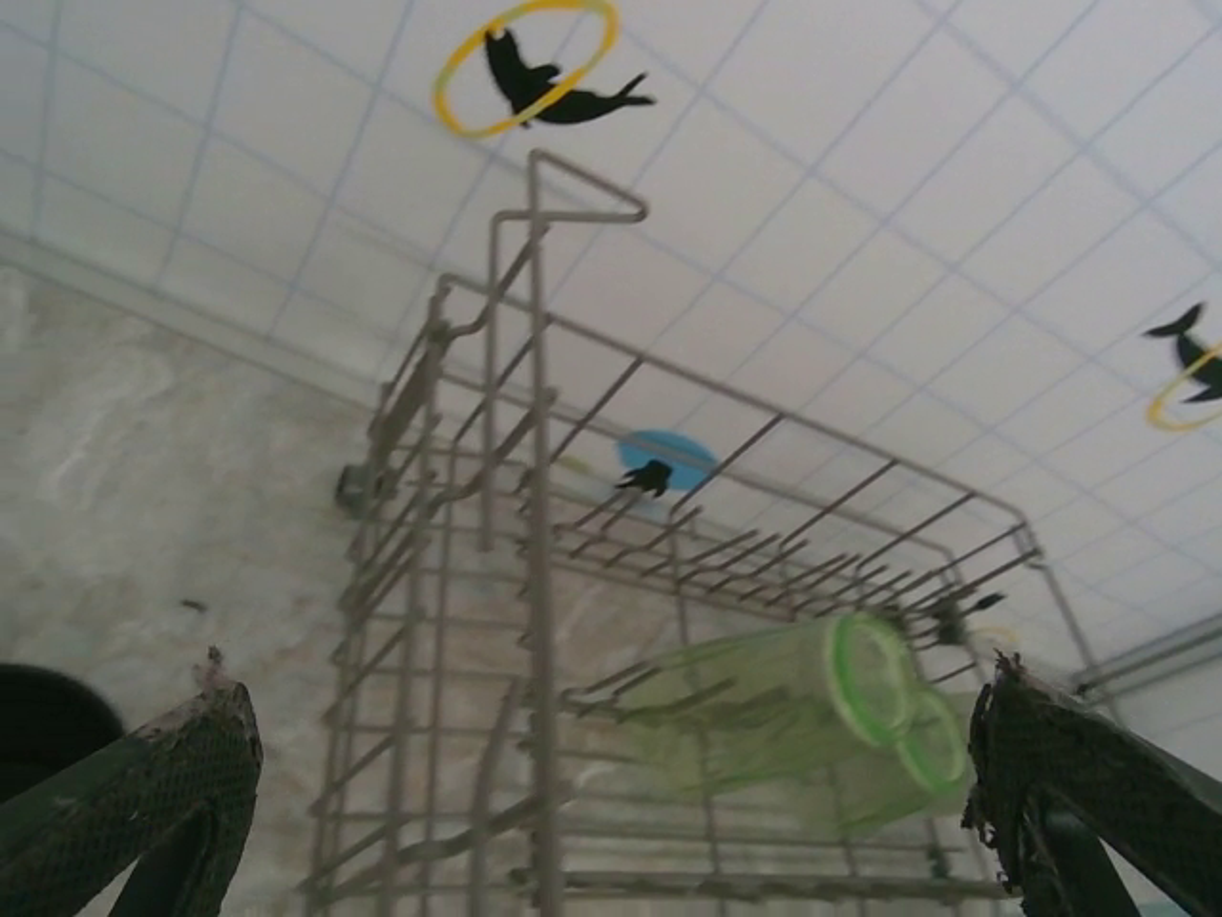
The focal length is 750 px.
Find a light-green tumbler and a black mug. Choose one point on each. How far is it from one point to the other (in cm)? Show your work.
Light-green tumbler: pixel (793, 707), depth ≈ 34.3 cm
Black mug: pixel (35, 717), depth ≈ 26.5 cm
Offset in the image plane ≈ 29.1 cm
Depth offset = 34.3 − 26.5 = 7.8 cm
Distance = √(offset in the image plane² + depth offset²) = √(29.1² + 7.8²) = 30.1 cm
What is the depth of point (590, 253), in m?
0.470
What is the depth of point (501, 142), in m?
0.418
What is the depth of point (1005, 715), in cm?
8.9
